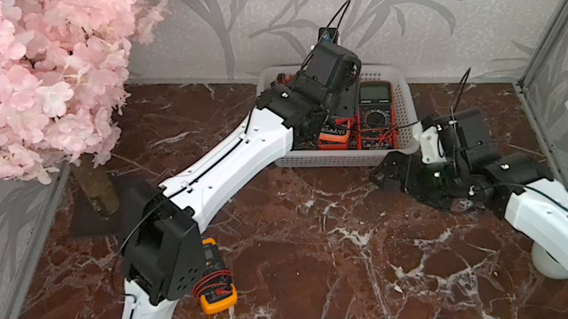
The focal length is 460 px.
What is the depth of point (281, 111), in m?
0.615
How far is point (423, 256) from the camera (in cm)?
93.4
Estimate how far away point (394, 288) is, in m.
0.885
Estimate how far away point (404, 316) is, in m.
0.854
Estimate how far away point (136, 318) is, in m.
0.573
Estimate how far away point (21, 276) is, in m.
0.949
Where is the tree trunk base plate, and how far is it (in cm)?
(101, 185), 90.6 cm
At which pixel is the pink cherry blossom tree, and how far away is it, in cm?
(9, 22), 46.6 cm
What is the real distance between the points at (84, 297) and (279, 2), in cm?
74.8
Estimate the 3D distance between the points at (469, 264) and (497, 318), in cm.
10.7
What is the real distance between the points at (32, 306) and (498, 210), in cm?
83.2
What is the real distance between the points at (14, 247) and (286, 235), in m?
0.564
